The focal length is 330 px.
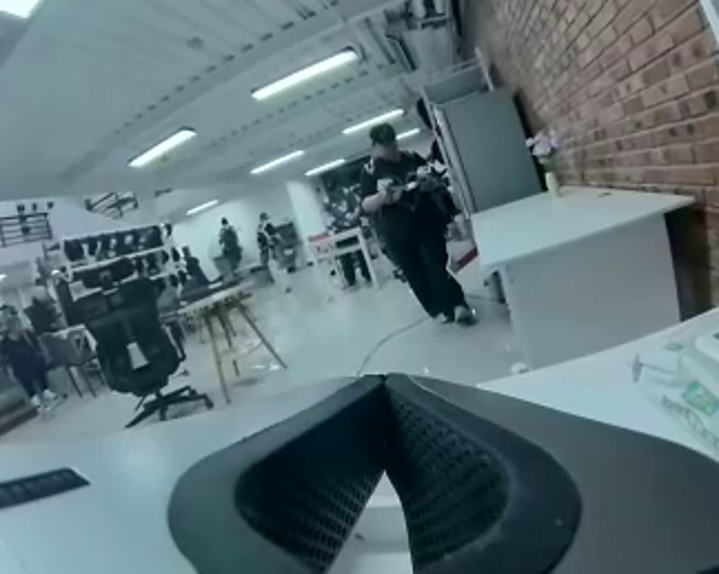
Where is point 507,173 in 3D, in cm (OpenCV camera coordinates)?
(96.7, -71.7, 196.3)

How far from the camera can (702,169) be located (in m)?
0.539

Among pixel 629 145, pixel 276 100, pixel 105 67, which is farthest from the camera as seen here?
pixel 276 100

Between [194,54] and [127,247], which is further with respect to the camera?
[127,247]

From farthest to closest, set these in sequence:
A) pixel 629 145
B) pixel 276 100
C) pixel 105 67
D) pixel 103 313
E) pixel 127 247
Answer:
pixel 127 247 → pixel 276 100 → pixel 105 67 → pixel 103 313 → pixel 629 145

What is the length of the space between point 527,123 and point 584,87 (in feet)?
3.456

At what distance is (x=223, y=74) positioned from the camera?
9.176 feet

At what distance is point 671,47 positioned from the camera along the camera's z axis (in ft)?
1.481

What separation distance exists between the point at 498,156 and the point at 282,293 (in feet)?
9.604

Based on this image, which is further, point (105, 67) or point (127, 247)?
point (127, 247)

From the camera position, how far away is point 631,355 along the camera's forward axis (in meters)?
0.277

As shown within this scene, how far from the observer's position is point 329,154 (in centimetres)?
359.8

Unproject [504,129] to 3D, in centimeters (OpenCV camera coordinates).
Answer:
(95.6, -101.2, 189.4)

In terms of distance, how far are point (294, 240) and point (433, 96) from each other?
226.2 centimetres

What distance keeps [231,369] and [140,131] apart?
280.0 cm

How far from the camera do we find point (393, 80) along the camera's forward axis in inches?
130.72

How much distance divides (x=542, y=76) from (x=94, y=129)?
4.378 m

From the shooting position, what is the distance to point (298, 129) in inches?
139.86

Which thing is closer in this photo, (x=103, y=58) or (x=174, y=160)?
(x=103, y=58)

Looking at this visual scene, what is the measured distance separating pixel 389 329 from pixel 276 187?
220.7 centimetres

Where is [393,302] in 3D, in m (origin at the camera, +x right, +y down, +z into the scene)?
(0.324, 0.153, 3.217)

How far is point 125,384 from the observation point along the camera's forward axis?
6.398 ft

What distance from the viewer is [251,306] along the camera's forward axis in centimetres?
397.9
